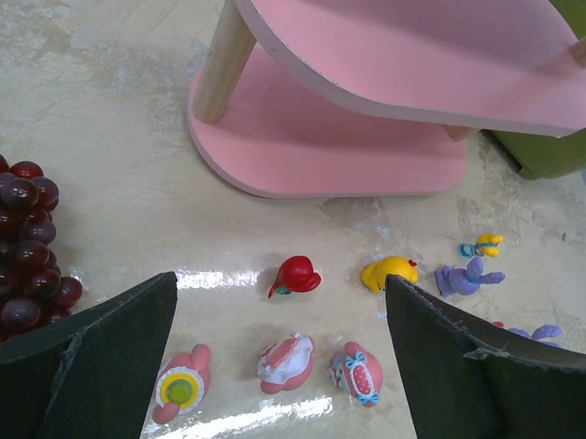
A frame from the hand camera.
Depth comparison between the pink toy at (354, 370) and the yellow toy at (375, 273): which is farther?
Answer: My answer is the yellow toy.
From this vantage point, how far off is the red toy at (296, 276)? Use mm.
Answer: Somewhere near 325 mm.
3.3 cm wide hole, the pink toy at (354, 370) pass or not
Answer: No
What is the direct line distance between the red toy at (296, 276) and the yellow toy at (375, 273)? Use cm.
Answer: roughly 10.8 cm
